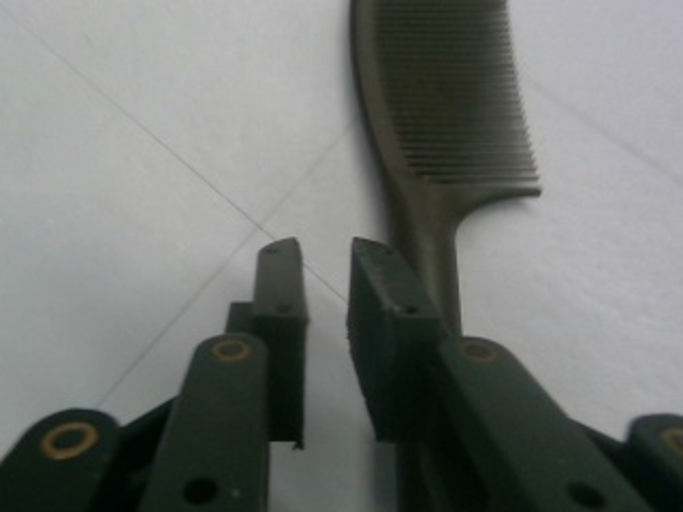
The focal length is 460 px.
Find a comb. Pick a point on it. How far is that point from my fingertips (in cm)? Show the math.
Where the fingertips would meet: pixel (319, 291), depth ≈ 11.2 cm
Comb: pixel (432, 54), depth ≈ 14.8 cm
Ahead = object depth - fingertip depth = 14.8 - 11.2 = 3.6 cm
Right of the fingertips ≈ 3.9 cm
Down from the fingertips ≈ -7.3 cm
Total distance = √(ahead² + right² + down²) = √(3.6² + 3.9² + (-7.3)²) = 9.0 cm
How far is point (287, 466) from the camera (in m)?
0.134
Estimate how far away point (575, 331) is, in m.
0.133
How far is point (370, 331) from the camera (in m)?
0.089
